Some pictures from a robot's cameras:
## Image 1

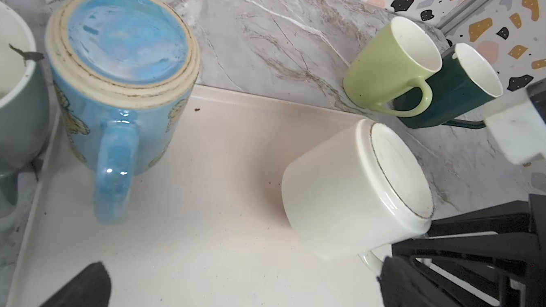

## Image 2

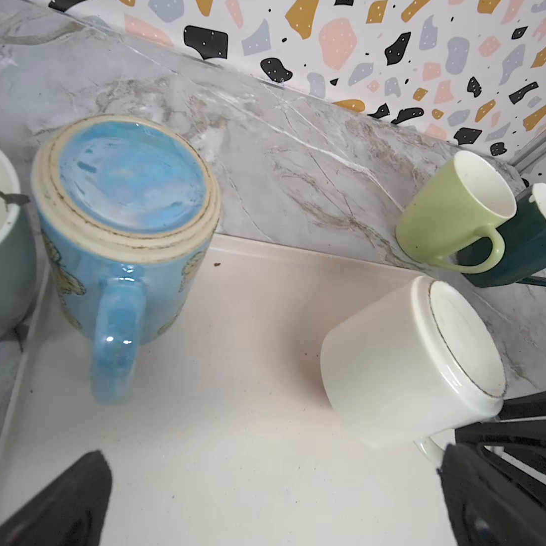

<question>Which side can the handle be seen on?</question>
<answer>Left</answer>
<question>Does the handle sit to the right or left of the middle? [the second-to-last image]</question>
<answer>Left</answer>
